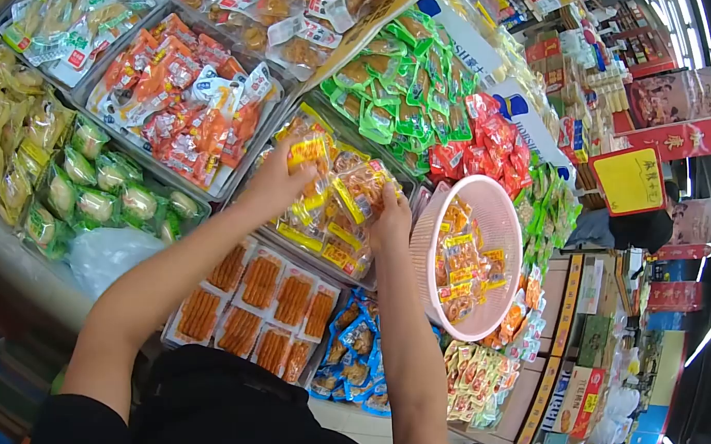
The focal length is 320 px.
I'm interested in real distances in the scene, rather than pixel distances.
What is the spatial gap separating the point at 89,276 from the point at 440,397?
1.848ft

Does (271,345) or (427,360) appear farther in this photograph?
(271,345)

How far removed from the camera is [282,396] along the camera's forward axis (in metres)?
0.394

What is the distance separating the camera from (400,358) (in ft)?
1.281

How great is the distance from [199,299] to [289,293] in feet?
0.547

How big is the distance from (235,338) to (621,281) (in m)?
4.879

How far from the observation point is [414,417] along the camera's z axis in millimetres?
337

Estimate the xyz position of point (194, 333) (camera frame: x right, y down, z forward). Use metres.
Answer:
(-0.263, 0.184, 0.454)

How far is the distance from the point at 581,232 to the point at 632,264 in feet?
6.195

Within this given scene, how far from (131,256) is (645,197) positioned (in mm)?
1239

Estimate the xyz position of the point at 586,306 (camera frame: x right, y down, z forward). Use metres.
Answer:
(1.452, 0.540, 1.572)

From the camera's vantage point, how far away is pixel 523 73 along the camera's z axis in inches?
37.60

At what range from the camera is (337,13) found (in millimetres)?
456

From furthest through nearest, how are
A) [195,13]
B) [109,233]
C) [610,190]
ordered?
[610,190] → [195,13] → [109,233]

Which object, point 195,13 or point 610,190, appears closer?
point 195,13

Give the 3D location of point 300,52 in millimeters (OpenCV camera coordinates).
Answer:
(-89, -279, 467)

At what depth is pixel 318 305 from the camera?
0.603 m

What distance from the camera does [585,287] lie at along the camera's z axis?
5.513ft

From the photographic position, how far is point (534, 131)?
2.350 feet

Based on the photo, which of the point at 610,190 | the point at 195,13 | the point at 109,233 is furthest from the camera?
the point at 610,190

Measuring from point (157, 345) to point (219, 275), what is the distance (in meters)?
0.169

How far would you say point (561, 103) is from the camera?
2.164 m
